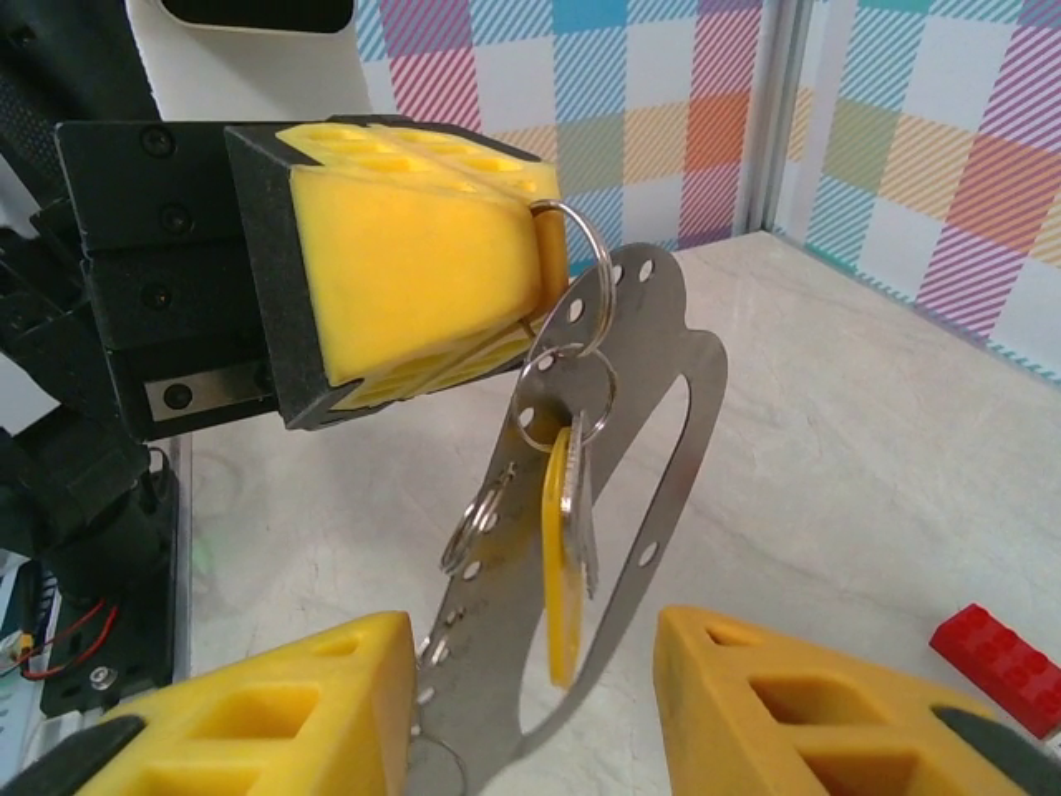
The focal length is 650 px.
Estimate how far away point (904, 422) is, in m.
0.534
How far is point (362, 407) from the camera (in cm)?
11.6
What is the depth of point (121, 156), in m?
0.123
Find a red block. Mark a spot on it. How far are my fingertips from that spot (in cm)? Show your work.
Where the fingertips would meet: at (533, 646), depth: about 9.3 cm
Red block: at (982, 647), depth: about 35.7 cm
Ahead = object depth - fingertip depth = 35.7 - 9.3 = 26.4 cm
Right of the fingertips: about 25.2 cm
Down from the fingertips: about 10.2 cm
Distance = sqrt(ahead^2 + right^2 + down^2) = sqrt(26.4^2 + 25.2^2 + 10.2^2) = 37.9 cm
